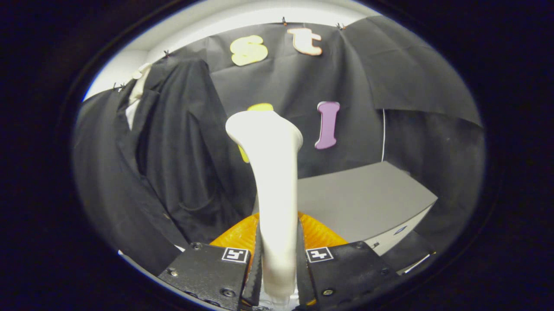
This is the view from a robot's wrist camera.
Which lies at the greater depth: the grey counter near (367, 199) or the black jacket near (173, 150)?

the grey counter

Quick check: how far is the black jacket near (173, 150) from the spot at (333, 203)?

39.9 centimeters

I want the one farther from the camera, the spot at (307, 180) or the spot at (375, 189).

the spot at (307, 180)

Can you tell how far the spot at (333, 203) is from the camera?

33.5 centimeters

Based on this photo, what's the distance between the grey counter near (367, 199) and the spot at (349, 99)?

61.4 centimeters

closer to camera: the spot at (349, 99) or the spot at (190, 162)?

the spot at (190, 162)

